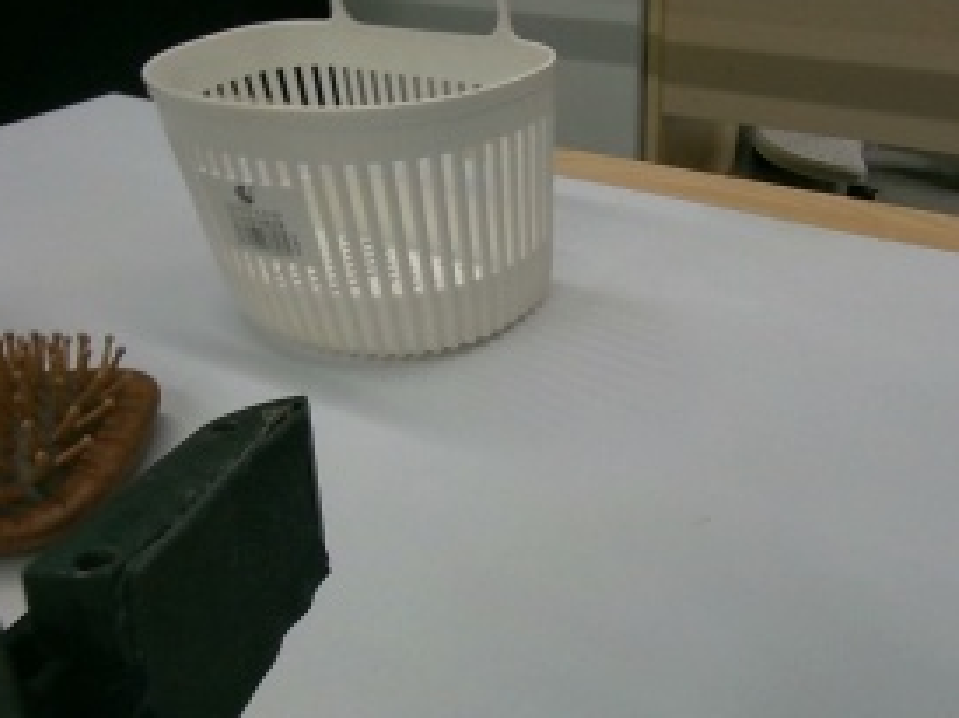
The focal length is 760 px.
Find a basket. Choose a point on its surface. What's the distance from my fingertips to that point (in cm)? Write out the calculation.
Where the fingertips would meet: pixel (642, 425), depth ~ 11.2 cm
Basket: pixel (358, 134), depth ~ 24.0 cm
Forward = object depth - fingertip depth = 24.0 - 11.2 = 12.8 cm
Right of the fingertips ~ -8.0 cm
Down from the fingertips ~ -8.4 cm
Straight-line distance = sqrt(forward**2 + right**2 + down**2) = sqrt(12.8**2 + (-8.0)**2 + (-8.4)**2) = 17.3 cm
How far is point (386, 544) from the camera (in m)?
0.223
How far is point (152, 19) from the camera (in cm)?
138.2
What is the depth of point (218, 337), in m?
0.317
